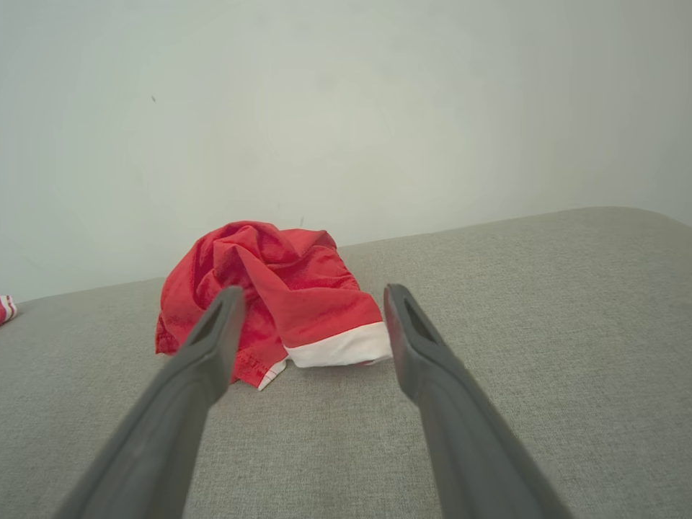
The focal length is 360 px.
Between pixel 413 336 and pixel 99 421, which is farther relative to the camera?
pixel 99 421

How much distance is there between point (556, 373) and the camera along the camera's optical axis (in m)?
0.225

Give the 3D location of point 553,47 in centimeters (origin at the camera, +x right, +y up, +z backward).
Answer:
(29.1, 29.6, -52.2)

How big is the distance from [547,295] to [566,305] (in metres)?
0.020

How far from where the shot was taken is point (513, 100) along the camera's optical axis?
21.72 inches

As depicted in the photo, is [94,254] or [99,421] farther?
[94,254]

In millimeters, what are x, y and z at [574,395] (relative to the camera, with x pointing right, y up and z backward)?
(137, -81, -209)

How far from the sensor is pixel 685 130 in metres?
0.551

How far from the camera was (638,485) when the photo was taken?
0.530 ft

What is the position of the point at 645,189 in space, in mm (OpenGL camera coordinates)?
(483, 113, -590)

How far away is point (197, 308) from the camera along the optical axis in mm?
235

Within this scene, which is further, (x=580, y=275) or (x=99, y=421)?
(x=580, y=275)

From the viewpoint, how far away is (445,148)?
583 millimetres

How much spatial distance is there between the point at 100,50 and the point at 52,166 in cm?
23.1

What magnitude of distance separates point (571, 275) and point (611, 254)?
0.200 feet

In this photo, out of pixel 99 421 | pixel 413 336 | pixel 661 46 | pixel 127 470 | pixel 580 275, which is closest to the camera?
pixel 127 470

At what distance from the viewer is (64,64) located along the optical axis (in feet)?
1.814

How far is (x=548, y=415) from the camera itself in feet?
0.657

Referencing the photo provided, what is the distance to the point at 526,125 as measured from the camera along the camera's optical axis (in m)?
0.564

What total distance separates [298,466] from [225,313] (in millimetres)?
149

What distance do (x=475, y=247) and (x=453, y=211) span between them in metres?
0.238

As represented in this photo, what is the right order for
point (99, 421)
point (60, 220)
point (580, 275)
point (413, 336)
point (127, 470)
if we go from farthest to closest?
point (60, 220) > point (580, 275) > point (99, 421) > point (413, 336) > point (127, 470)

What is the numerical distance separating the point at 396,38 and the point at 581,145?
1.069ft
